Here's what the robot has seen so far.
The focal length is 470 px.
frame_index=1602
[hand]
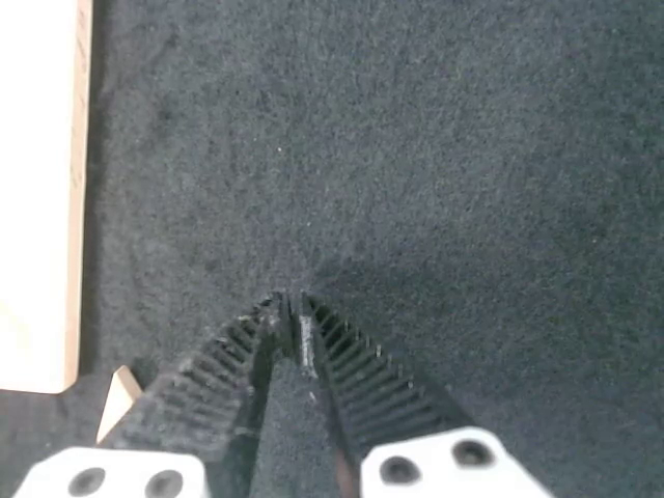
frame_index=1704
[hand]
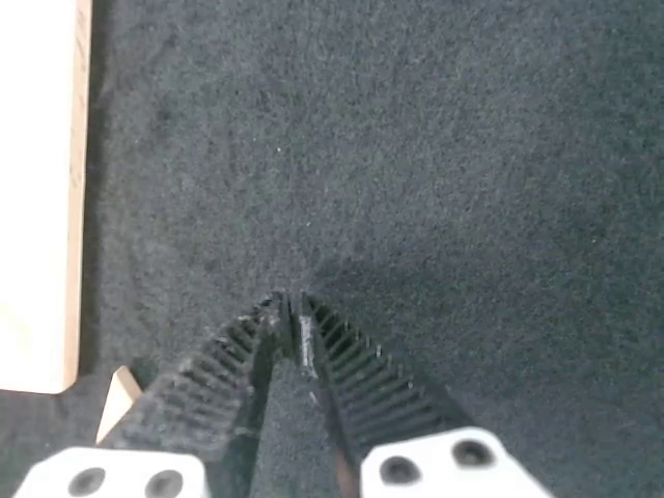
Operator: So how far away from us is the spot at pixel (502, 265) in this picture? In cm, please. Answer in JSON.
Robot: {"answer_cm": 13.7}
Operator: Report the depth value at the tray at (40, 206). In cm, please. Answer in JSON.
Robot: {"answer_cm": 13.1}
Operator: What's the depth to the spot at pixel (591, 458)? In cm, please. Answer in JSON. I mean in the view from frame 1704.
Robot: {"answer_cm": 14.5}
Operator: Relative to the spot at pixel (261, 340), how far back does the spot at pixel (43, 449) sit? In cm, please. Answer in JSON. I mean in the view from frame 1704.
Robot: {"answer_cm": 3.7}
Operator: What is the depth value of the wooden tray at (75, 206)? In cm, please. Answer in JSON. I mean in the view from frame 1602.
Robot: {"answer_cm": 13.2}
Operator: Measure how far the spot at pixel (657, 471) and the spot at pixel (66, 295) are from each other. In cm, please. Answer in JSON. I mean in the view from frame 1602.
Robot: {"answer_cm": 18.6}
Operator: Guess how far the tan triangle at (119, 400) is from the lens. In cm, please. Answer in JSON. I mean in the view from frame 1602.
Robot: {"answer_cm": 13.6}
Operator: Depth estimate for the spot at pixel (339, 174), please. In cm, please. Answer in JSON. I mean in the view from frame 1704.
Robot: {"answer_cm": 13.3}
